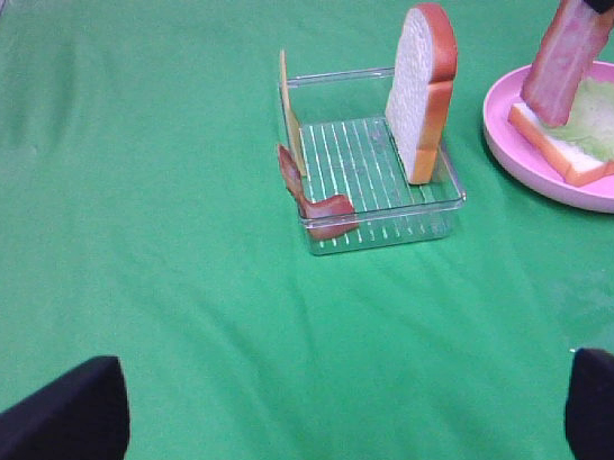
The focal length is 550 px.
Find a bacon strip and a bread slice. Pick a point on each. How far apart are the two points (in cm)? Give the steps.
Bacon strip: pixel (578, 33), depth ≈ 44.1 cm
Bread slice: pixel (425, 61), depth ≈ 44.4 cm
Difference in the image plane ≈ 12.2 cm
Depth difference = 44.4 − 44.1 = 0.3 cm
Distance = √(difference in the image plane² + depth difference²) = √(12.2² + 0.3²) = 12.2 cm
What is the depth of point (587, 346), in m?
0.41
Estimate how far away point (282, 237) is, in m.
0.48
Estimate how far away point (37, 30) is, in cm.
69.9
